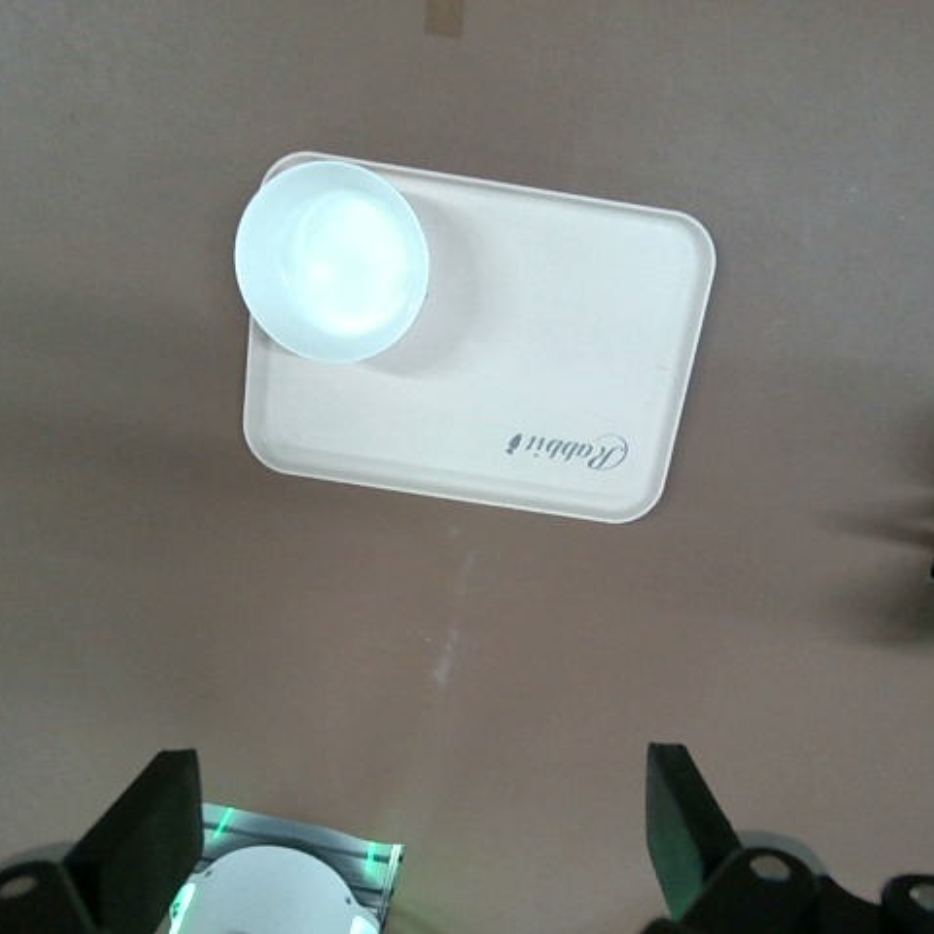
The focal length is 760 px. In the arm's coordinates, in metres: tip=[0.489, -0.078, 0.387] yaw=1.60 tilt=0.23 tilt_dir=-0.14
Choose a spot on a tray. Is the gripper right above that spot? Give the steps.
Tray: at (536, 380)
Spot straight below the gripper: (480, 392)
Error right in the picture ~ 0.039 m
Error up in the picture ~ 0.008 m
Picture right, in the arm's axes = (cos(yaw), sin(yaw)) = (cos(1.60), sin(1.60)) = (-0.029, 1.000)
Picture up, in the arm's axes = (-sin(yaw), cos(yaw)) = (-1.000, -0.029)
Move = error right * picture right + error up * picture up = 0.039 * (-0.029, 1.000) + 0.008 * (-1.000, -0.029) = (-0.009, 0.039) m
Target = tip + move = (0.489, -0.078) + (-0.009, 0.039) = (0.480, -0.039) m
Distance to move = sqrt((-0.009)**2 + 0.039**2) = 0.040 m
Lined up (within 0.02 m)? 0.040 >= 0.02, so no
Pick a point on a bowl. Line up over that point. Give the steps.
Bowl: at (333, 257)
Spot straight below the gripper: (480, 392)
Error right in the picture ~ -0.096 m
Error up in the picture ~ 0.095 m
Picture right, in the arm's axes = (cos(yaw), sin(yaw)) = (cos(1.60), sin(1.60)) = (-0.029, 1.000)
Picture up, in the arm's axes = (-sin(yaw), cos(yaw)) = (-1.000, -0.029)
Move = error right * picture right + error up * picture up = -0.096 * (-0.029, 1.000) + 0.095 * (-1.000, -0.029) = (-0.092, -0.099) m
Target = tip + move = (0.489, -0.078) + (-0.092, -0.099) = (0.397, -0.177) m
Distance to move = sqrt((-0.092)**2 + (-0.099)**2) = 0.135 m
Lined up already (within 0.02 m)? 0.135 >= 0.02, so no
